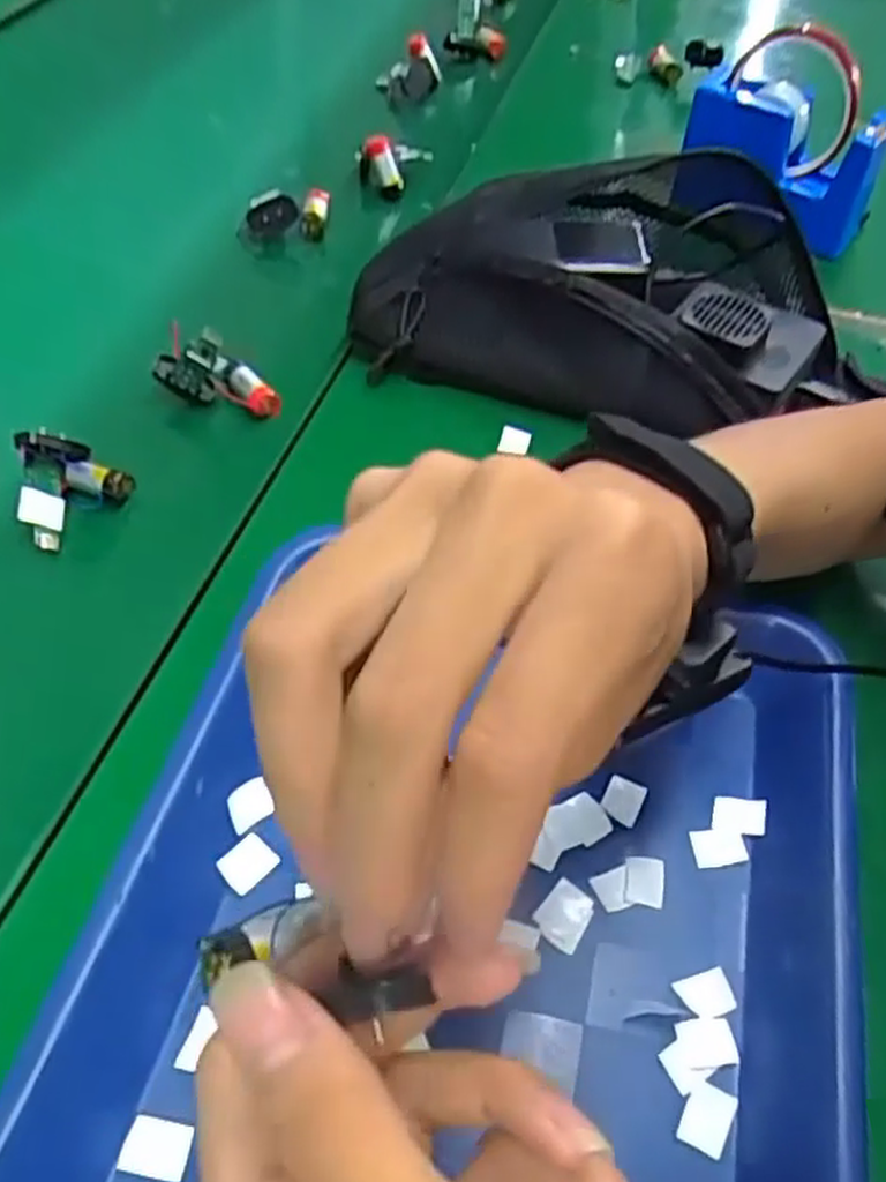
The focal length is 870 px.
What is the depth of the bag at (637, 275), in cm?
49.5
